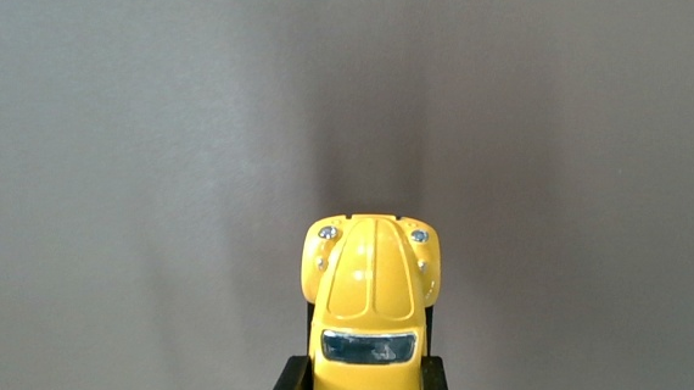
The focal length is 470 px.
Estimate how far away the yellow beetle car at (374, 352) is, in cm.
14.9
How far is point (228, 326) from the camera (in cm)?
20.7
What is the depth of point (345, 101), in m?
0.200
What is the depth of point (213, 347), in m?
0.208
